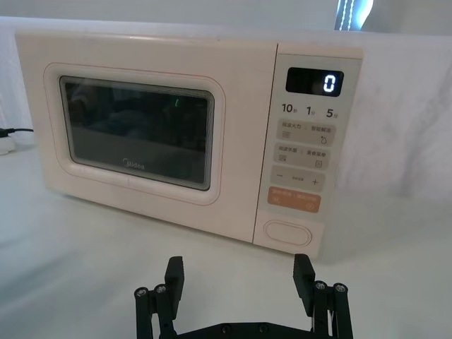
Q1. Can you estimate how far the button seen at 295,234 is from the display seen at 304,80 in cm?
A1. Roughly 18 centimeters

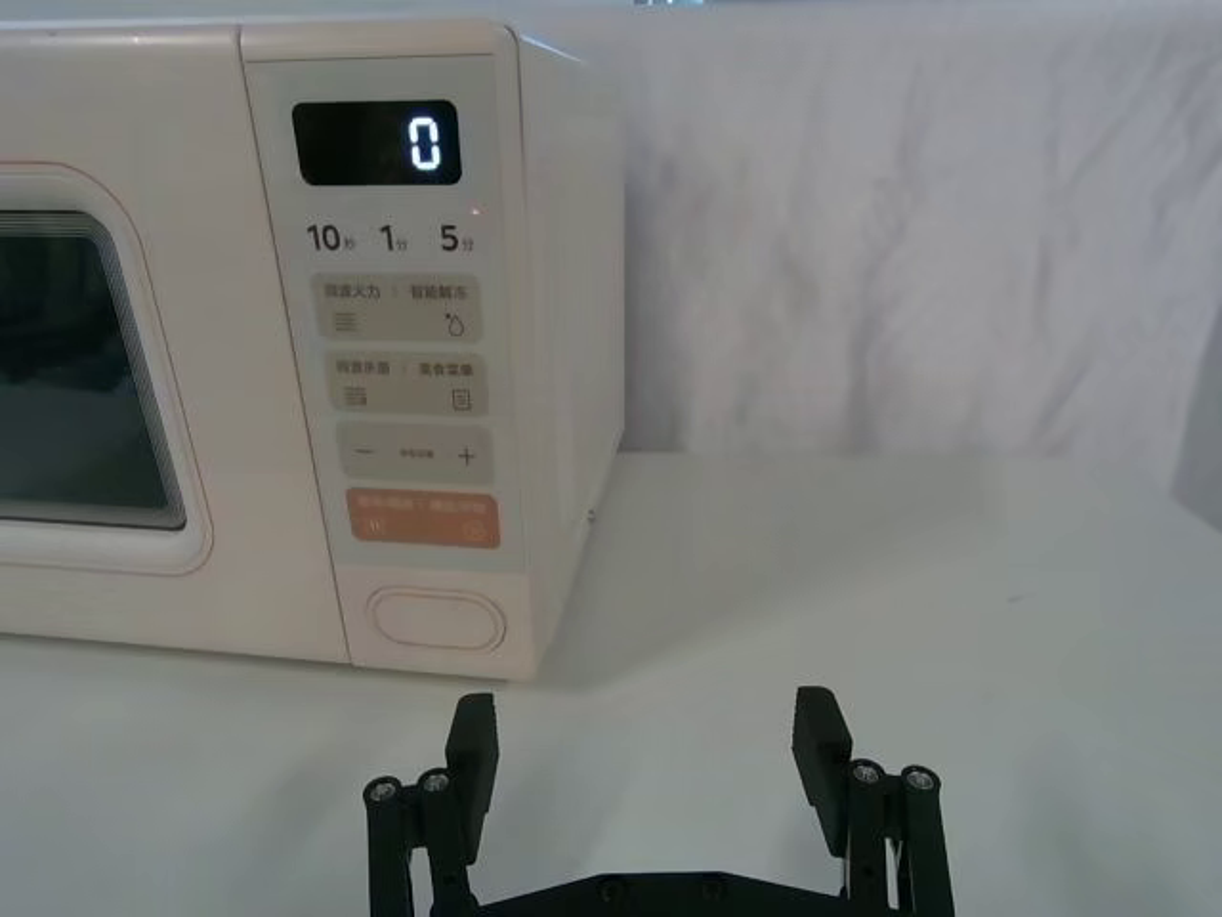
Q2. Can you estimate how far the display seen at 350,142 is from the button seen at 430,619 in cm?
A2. Roughly 18 centimeters

